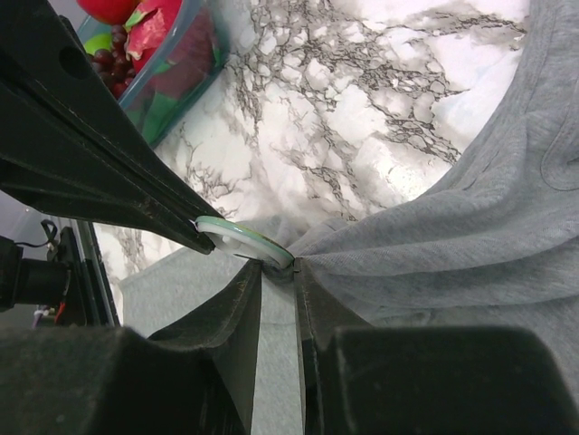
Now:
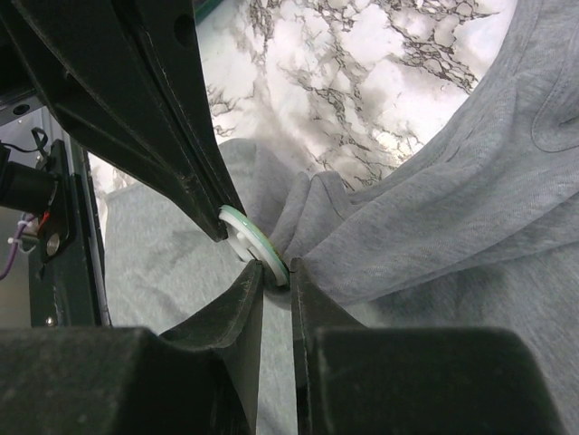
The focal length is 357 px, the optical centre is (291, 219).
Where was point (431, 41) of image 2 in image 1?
[412, 118]
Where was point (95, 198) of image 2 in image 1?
[109, 283]
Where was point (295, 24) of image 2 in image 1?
[281, 106]
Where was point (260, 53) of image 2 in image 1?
[252, 135]
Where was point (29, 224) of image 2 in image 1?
[45, 313]
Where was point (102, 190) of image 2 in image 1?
[115, 276]
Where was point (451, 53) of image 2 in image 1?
[432, 128]
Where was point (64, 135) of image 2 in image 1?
[70, 221]
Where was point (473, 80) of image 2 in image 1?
[457, 154]
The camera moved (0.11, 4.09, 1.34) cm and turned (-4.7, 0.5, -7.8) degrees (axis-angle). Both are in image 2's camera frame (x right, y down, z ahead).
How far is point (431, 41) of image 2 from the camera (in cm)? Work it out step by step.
Match in image 1: (412, 118)
Lens distortion: small
Without the rotation = (412, 118) rotated by (4.7, -0.5, 7.8) degrees = (426, 104)
Shift in y = 104 - 41 = 63 px
Pixels from centre = 104 - 219 = -115 px
Depth = (focal length × move down - pixels from centre × move ahead) / shift = (357 × 4.09 - (-115) × 1.34) / 63 = (1460.13 - (-154.1)) / 63 = 1614.23 / 63 = 25.6 cm
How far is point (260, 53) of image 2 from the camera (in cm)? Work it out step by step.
Match in image 1: (252, 135)
Lens distortion: small
Without the rotation = (252, 135) rotated by (4.7, -0.5, 7.8) degrees = (262, 99)
Shift in y = 99 - 53 = 46 px
Pixels from centre = 99 - 219 = -120 px
Depth = (focal length × move down - pixels from centre × move ahead) / shift = (357 × 4.09 - (-120) × 1.34) / 46 = (1460.13 - (-160.8)) / 46 = 1620.93 / 46 = 35.2 cm
